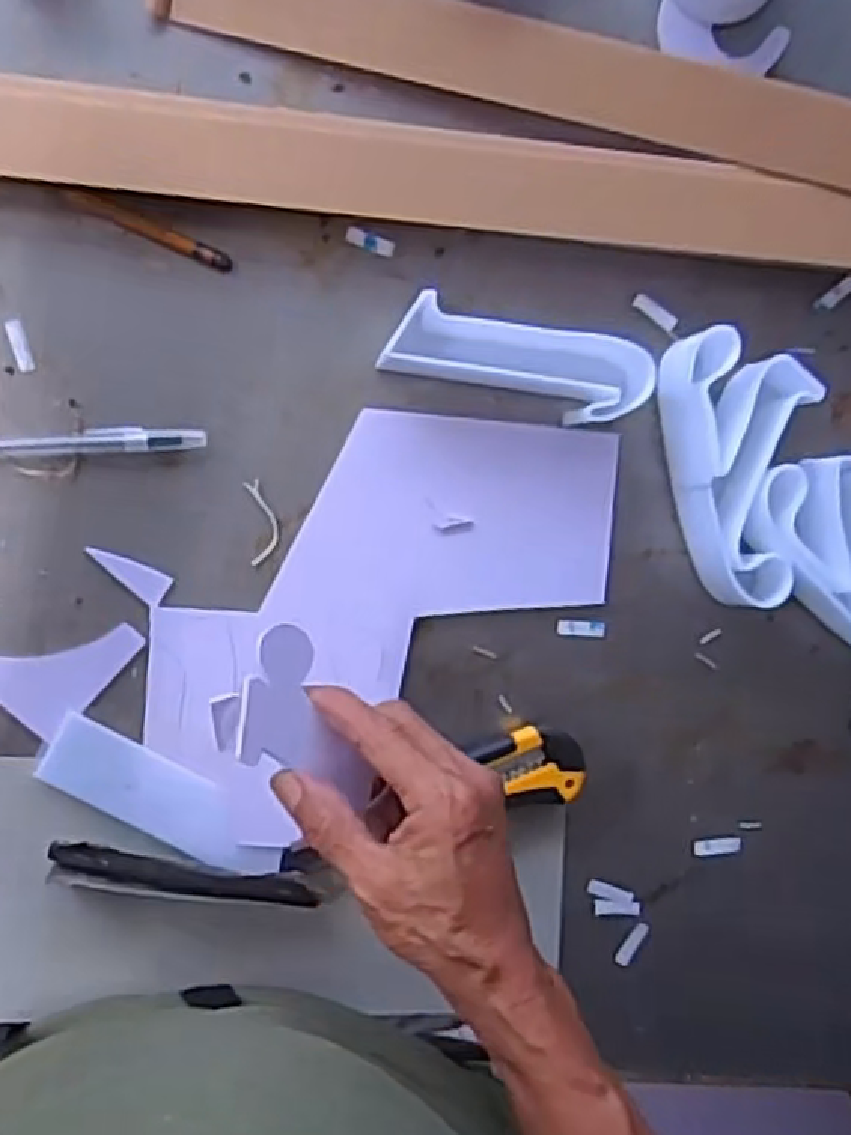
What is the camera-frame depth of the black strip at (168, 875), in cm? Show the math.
Edge pixels: (47, 859), (322, 900)
Physical size across the view ≈ 14.1 cm
Size in pixels = √((322 - 47)² + (900 - 859)²) = 278 px
Focal length ≈ 1050 px
Depth = focal length × physical size / size in pixels = 1050 × 14.1 / 278 = 53.3 cm
